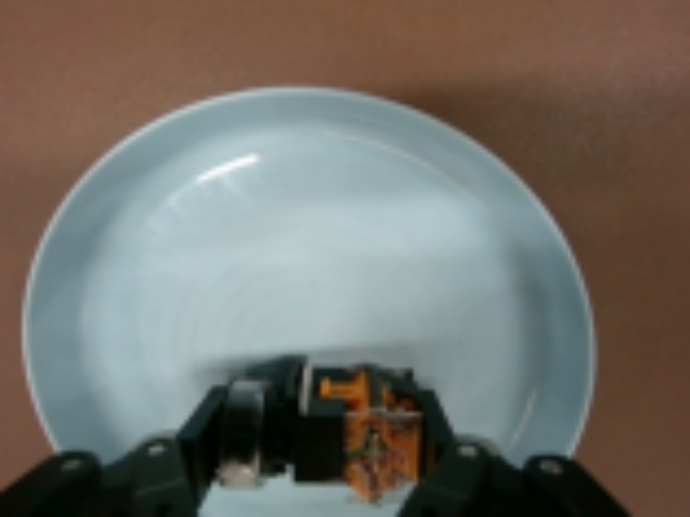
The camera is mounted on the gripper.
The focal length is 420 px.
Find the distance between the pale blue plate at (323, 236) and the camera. About 140 mm.
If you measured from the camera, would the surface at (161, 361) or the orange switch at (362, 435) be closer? The orange switch at (362, 435).
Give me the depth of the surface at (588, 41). About 126 mm.
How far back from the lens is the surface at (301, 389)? About 140 mm.
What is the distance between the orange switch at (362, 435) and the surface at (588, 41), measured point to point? About 139 mm.
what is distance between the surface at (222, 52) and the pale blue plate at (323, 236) About 66 mm.
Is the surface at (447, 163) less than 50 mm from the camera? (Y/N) N.
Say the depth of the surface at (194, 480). About 120 mm.
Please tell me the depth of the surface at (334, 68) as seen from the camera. About 130 mm.
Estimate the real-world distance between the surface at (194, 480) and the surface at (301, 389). About 41 mm.
